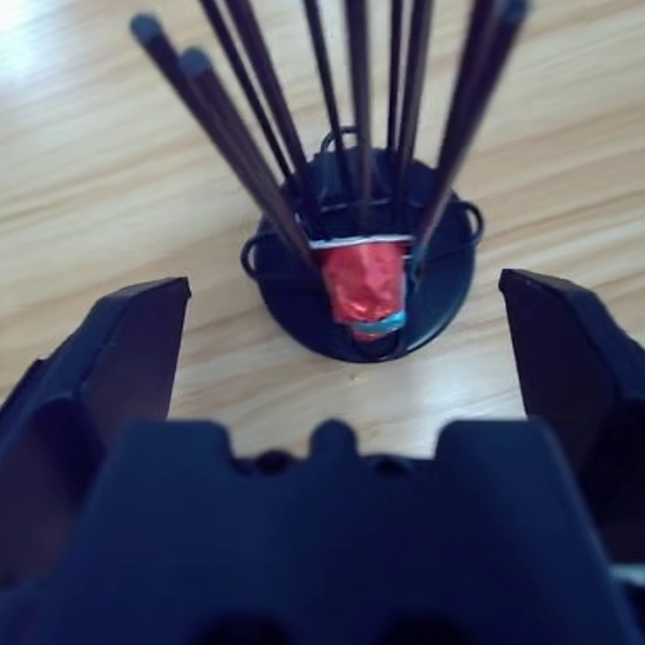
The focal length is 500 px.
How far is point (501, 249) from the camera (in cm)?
25.1
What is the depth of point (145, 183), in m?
0.272
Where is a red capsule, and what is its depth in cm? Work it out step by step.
Position in the image: (363, 286)
Edge pixels: (326, 291), (405, 288)
Size in the image = √((405 − 326)² + (291 − 288)²) = 79 px
Real size ≈ 2.5 cm
Distance from the camera = focal length × real size ÷ size in the image = 500 × 2.5 ÷ 79 = 15.8 cm
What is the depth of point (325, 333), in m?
0.247
